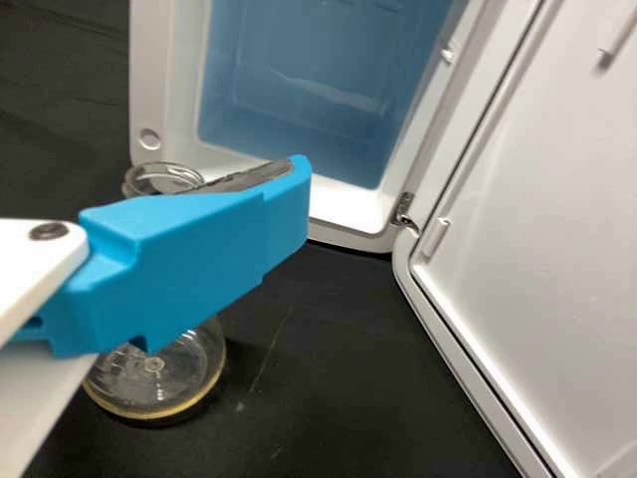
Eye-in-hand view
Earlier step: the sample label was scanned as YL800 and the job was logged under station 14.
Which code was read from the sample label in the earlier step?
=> The sample label was scanned as YL800.
How far is the hinge at [403, 211] from pixel [111, 158], in inches? Answer in a sentence.
=> The estimated distance from pixel [111, 158] to the hinge at [403, 211] is 11.8 inches.
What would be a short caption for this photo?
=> Blue gripper finger near glassware and an open white cooler
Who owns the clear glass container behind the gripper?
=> The photo can't tell us who owns the glass container.
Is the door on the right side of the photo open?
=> Yes, the door is standing open.
Would you say the hinge at [403, 211] sits under 7.2 inches away from the camera? Return a boolean.
=> false
